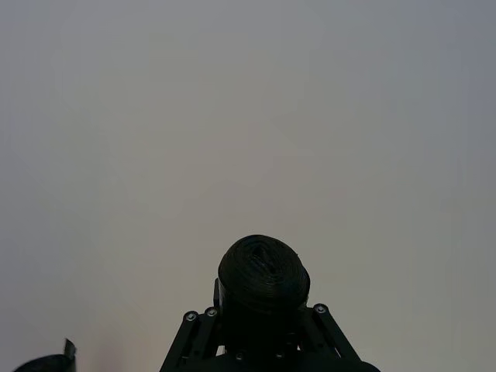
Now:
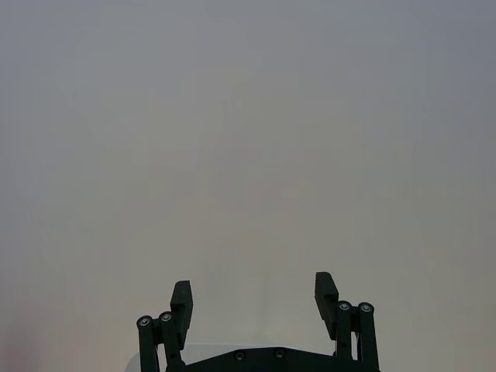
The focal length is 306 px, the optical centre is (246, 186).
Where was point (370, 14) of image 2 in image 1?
[453, 39]
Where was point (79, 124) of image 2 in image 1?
[167, 160]
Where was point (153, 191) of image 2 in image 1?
[232, 221]
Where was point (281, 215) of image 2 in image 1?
[359, 244]
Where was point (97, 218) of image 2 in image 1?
[181, 246]
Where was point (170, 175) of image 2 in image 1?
[249, 206]
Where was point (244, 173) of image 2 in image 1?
[321, 203]
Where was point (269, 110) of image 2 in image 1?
[346, 141]
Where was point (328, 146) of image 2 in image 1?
[408, 174]
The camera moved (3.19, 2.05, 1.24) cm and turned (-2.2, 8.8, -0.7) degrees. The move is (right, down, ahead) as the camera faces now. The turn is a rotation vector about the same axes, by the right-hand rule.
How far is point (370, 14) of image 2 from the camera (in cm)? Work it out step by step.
In image 1: (453, 39)
Lens distortion: small
Corrected for the turn = (453, 39) rotated by (2.2, -8.8, 0.7) degrees = (395, 40)
Shift in y = 40 - 14 = 26 px
Pixels from centre = 40 - 186 = -146 px
Depth = (focal length * move down - pixels from centre * move ahead) / shift = (306 * 2.05 - (-146) * 1.24) / 26 = (627.3 - (-181.04)) / 26 = 808.34 / 26 = 31.1 cm
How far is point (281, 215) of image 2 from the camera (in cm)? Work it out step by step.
In image 1: (359, 244)
Lens distortion: small
Corrected for the turn = (359, 244) rotated by (2.2, -8.8, 0.7) degrees = (307, 231)
Shift in x = 307 - 281 = 26 px
Pixels from centre = 307 - 246 = 61 px
Depth = (focal length * move right - pixels from centre * move ahead) / shift = (306 * 3.19 - 61 * 1.24) / 26 = (976.14 - 75.64) / 26 = 900.5 / 26 = 34.6 cm
